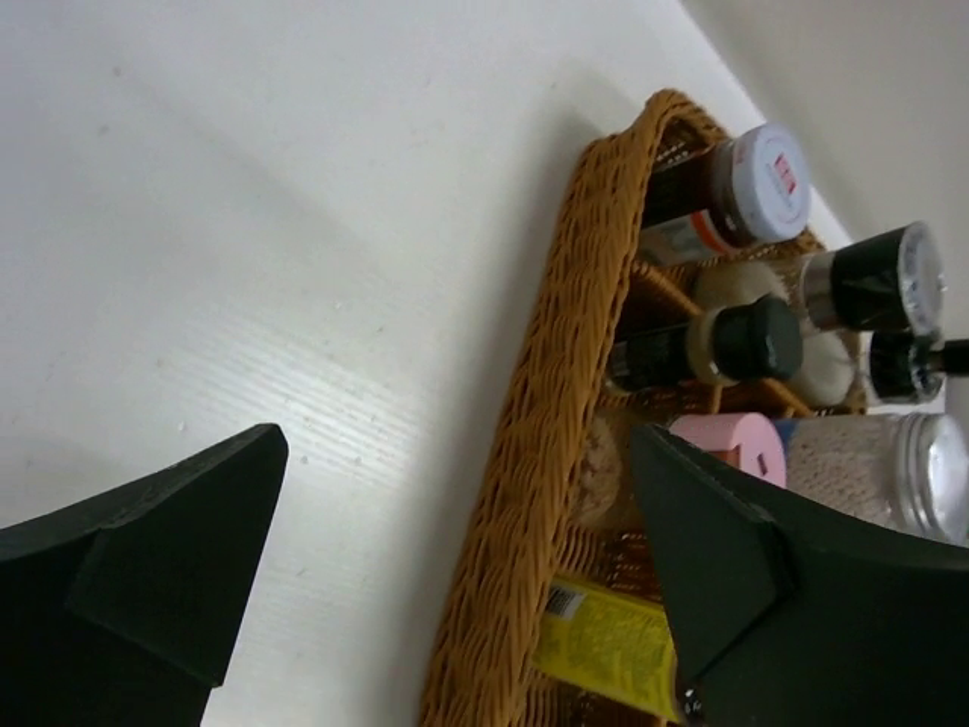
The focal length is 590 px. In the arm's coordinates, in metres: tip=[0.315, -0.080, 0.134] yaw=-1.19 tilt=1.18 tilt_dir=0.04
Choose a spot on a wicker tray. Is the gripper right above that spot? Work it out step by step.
Wicker tray: pixel (523, 541)
Where the gripper would land: (277, 453)
Gap right in the picture ≈ 0.090 m
Gap up in the picture ≈ -0.037 m
Picture right, in the arm's axes = (cos(yaw), sin(yaw)) = (cos(-1.19), sin(-1.19)) = (0.372, -0.928)
Picture up, in the arm's axes = (-sin(yaw), cos(yaw)) = (0.928, 0.372)
Move = gap right × picture right + gap up × picture up = 0.090 × (0.372, -0.928) + (-0.037) × (0.928, 0.372) = (-0.001, -0.097) m
Goal = tip + move = (0.315, -0.080) + (-0.001, -0.097) = (0.314, -0.177) m
Distance to move = √((-0.001)² + (-0.097)²) = 0.097 m
Lined up (within 0.02 m)? 0.097 ≥ 0.02, so no
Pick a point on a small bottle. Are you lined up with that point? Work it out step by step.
Small bottle: pixel (724, 200)
Where the gripper would land: (277, 453)
Gap right in the picture ≈ 0.191 m
Gap up in the picture ≈ 0.133 m
Picture right, in the arm's axes = (cos(yaw), sin(yaw)) = (cos(-1.19), sin(-1.19)) = (0.372, -0.928)
Picture up, in the arm's axes = (-sin(yaw), cos(yaw)) = (0.928, 0.372)
Move = gap right × picture right + gap up × picture up = 0.191 × (0.372, -0.928) + 0.133 × (0.928, 0.372) = (0.194, -0.128) m
Goal = tip + move = (0.315, -0.080) + (0.194, -0.128) = (0.509, -0.208) m
Distance to move = √(0.194² + (-0.128)²) = 0.232 m
Lined up (within 0.02 m)? 0.232 ≥ 0.02, so no
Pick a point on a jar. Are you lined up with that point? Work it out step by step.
Jar: pixel (894, 470)
Where the gripper would land: (277, 453)
Gap right in the picture ≈ 0.221 m
Gap up in the picture ≈ -0.008 m
Picture right, in the arm's axes = (cos(yaw), sin(yaw)) = (cos(-1.19), sin(-1.19)) = (0.372, -0.928)
Picture up, in the arm's axes = (-sin(yaw), cos(yaw)) = (0.928, 0.372)
Move = gap right × picture right + gap up × picture up = 0.221 × (0.372, -0.928) + (-0.008) × (0.928, 0.372) = (0.075, -0.208) m
Goal = tip + move = (0.315, -0.080) + (0.075, -0.208) = (0.390, -0.288) m
Distance to move = √(0.075² + (-0.208)²) = 0.221 m
Lined up (within 0.02 m)? 0.221 ≥ 0.02, so no
